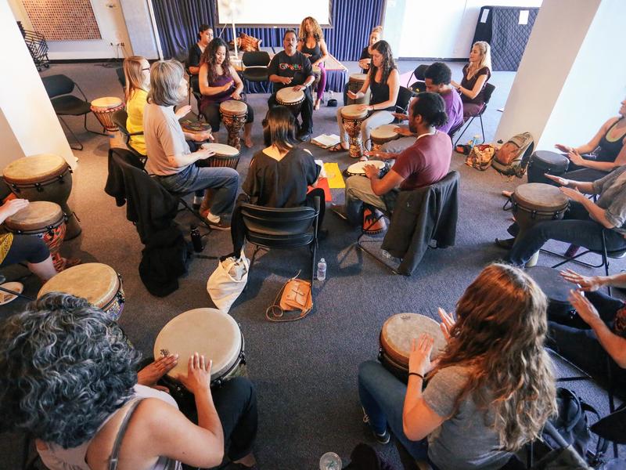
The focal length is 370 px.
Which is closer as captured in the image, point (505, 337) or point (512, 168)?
point (505, 337)

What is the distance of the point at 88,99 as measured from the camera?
20.7 ft

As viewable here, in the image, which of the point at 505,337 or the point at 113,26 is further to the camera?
the point at 113,26

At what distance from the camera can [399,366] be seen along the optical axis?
1.67 metres

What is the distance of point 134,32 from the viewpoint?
25.8 ft

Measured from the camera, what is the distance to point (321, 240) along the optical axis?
3.27 m

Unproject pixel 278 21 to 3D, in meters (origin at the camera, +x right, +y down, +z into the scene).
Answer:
(-0.76, -4.65, 7.99)

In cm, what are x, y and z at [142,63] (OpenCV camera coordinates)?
(-140, -141, 300)

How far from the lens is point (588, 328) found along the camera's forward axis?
1.97m

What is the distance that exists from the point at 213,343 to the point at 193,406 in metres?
0.27

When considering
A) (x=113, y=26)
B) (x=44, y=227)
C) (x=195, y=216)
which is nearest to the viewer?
(x=44, y=227)

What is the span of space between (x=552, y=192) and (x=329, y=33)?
7.09m

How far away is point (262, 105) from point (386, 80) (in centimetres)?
258

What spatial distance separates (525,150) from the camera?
14.0ft

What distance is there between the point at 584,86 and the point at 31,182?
528 cm

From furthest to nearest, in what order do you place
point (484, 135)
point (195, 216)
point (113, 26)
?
point (113, 26) → point (484, 135) → point (195, 216)

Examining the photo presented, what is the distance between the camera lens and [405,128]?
3.89 m

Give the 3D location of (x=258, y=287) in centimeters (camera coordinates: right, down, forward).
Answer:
(-41, 40, 279)

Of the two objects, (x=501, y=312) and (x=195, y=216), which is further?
(x=195, y=216)

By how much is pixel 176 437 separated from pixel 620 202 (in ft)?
9.14

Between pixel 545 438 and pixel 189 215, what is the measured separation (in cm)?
319

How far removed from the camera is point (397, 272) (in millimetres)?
2926

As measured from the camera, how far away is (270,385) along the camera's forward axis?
2158mm
